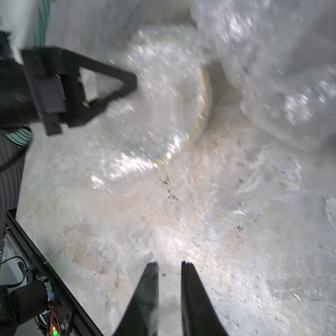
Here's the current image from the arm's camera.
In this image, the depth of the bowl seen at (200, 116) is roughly 175 mm.
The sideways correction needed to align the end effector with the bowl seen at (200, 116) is 32 mm to the right.
